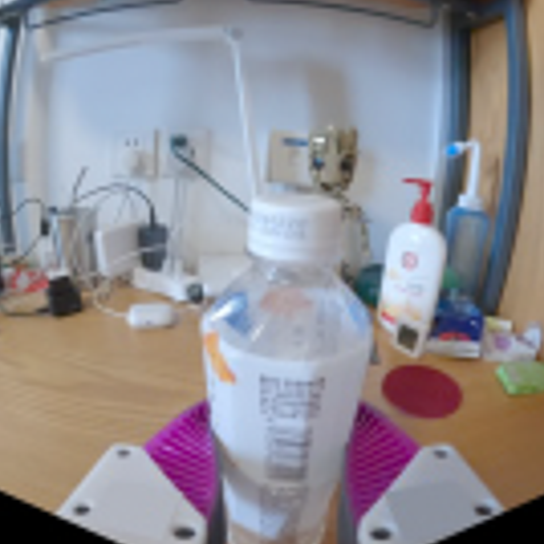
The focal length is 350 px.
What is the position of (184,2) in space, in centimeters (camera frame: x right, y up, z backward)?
(-15.3, 45.9, -46.1)

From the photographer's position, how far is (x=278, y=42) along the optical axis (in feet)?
1.64

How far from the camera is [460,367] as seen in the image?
35.3 centimetres

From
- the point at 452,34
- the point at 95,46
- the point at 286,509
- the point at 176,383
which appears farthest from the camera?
the point at 452,34

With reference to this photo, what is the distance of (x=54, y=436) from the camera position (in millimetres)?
232

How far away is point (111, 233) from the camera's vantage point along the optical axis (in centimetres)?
47.8

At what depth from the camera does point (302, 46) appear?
50.4cm

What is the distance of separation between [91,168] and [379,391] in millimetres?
572

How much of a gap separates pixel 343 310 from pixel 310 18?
0.59 meters

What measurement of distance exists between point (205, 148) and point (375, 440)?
1.766ft

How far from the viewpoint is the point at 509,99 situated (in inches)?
14.04

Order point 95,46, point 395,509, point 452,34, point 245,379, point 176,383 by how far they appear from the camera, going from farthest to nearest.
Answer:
point 452,34
point 95,46
point 176,383
point 245,379
point 395,509

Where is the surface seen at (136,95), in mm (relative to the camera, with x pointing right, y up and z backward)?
(-233, 296, -517)

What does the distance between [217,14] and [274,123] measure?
224mm

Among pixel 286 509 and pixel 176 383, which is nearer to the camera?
pixel 286 509

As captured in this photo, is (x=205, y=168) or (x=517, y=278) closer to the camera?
(x=517, y=278)

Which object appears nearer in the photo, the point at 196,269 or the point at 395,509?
the point at 395,509

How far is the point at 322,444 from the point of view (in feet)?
0.33

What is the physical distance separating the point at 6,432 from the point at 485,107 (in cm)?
75.7

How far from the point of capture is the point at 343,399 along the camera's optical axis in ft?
0.32

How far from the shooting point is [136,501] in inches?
2.77

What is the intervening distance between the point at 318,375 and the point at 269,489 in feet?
0.18

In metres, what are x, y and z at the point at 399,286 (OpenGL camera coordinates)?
(0.152, -0.018, -0.405)
